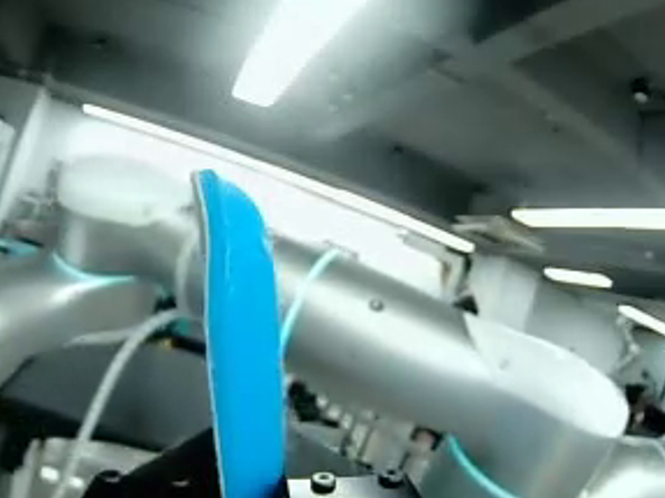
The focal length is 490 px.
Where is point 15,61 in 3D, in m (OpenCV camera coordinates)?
(-4.071, -2.551, 5.111)

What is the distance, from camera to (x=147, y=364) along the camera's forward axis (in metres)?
1.917

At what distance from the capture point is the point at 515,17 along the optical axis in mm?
2473

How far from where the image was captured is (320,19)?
2.173 meters

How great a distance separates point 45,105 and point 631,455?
24.069 feet

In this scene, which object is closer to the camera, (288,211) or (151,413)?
(151,413)

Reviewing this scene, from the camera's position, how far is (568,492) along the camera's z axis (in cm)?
30.7

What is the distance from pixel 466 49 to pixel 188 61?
151.70 inches

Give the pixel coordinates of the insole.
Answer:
[244,381]

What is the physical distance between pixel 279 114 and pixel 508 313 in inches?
170.19

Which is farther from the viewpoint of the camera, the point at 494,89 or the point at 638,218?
the point at 494,89

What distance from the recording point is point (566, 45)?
3106 mm

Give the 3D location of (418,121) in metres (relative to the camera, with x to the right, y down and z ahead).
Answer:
(0.976, -1.405, 5.273)

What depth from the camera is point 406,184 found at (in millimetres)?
6655

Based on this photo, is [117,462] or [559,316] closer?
[117,462]

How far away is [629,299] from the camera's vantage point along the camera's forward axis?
6688 mm

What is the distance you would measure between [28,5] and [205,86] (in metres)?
2.610

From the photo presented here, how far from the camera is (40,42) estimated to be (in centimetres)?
550.1
